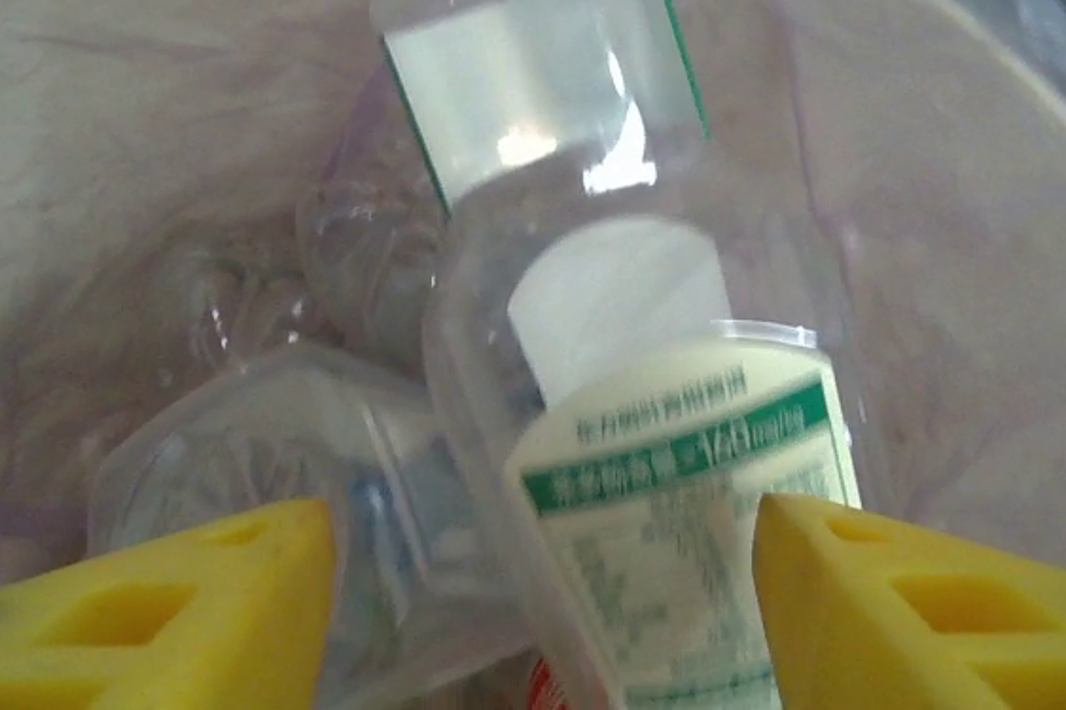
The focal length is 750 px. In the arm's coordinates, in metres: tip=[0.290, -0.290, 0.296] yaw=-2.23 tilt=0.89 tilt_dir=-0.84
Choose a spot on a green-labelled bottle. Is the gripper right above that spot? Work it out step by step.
Green-labelled bottle: pixel (673, 506)
Going straight down, the gripper lands at: (535, 539)
Error right in the image ≈ 0.016 m
Error up in the image ≈ 0.004 m
Image right, in the arm's axes = (cos(yaw), sin(yaw)) = (cos(-2.23), sin(-2.23)) = (-0.612, -0.790)
Image up, in the arm's axes = (-sin(yaw), cos(yaw)) = (0.790, -0.612)
Move = error right × image right + error up × image up = 0.016 × (-0.612, -0.790) + 0.004 × (0.790, -0.612) = (-0.007, -0.015) m
Target = tip + move = (0.290, -0.290) + (-0.007, -0.015) = (0.283, -0.305) m
Distance to move = √((-0.007)² + (-0.015)²) = 0.017 m
Lined up (within 0.02 m)? 0.017 < 0.02, so yes
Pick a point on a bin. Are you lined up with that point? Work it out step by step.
Bin: pixel (976, 279)
Going straight down, the gripper lands at: (535, 539)
Error right in the image ≈ 0.081 m
Error up in the image ≈ 0.045 m
Image right, in the arm's axes = (cos(yaw), sin(yaw)) = (cos(-2.23), sin(-2.23)) = (-0.612, -0.790)
Image up, in the arm's axes = (-sin(yaw), cos(yaw)) = (0.790, -0.612)
Move = error right × image right + error up × image up = 0.081 × (-0.612, -0.790) + 0.045 × (0.790, -0.612) = (-0.014, -0.092) m
Target = tip + move = (0.290, -0.290) + (-0.014, -0.092) = (0.276, -0.382) m
Distance to move = √((-0.014)² + (-0.092)²) = 0.093 m
Lined up (within 0.02 m)? 0.093 ≥ 0.02, so no
